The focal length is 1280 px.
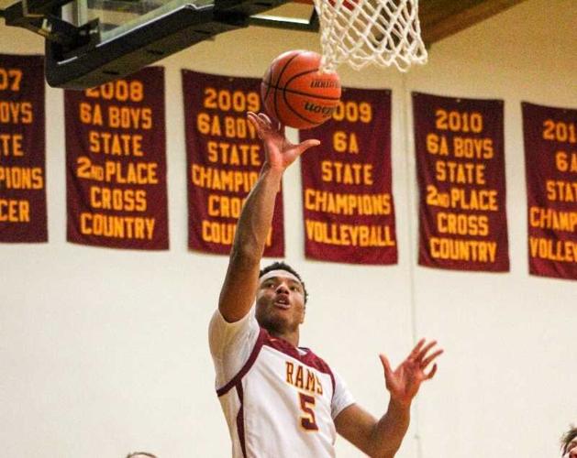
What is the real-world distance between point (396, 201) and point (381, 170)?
0.30m

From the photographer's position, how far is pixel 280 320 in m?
5.73

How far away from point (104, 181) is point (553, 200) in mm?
4100

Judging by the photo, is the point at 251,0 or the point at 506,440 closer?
the point at 251,0

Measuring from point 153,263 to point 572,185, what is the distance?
3.99 m

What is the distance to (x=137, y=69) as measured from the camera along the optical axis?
6.02m

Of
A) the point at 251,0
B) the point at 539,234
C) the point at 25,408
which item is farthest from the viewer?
the point at 539,234

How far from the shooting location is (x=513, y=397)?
432 inches

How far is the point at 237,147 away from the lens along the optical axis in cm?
1048

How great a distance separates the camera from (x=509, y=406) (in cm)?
1093

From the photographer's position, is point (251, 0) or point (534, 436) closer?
point (251, 0)

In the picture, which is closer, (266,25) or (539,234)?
(266,25)

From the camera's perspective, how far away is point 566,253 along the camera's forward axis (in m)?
11.4

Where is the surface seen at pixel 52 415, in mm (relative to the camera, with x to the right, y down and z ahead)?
(-1742, 1379, 9453)

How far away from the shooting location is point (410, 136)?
11.1 m

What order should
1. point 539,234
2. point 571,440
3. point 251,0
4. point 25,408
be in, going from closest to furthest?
point 251,0
point 571,440
point 25,408
point 539,234

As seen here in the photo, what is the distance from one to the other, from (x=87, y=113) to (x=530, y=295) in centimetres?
418

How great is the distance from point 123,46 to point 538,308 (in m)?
6.32

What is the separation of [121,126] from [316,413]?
521 cm

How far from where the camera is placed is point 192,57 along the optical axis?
1057cm

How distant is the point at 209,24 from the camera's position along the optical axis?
556 cm

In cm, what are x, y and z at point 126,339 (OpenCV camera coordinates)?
(-125, 85, 981)

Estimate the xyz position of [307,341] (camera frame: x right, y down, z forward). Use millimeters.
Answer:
(157, 914, 10406)
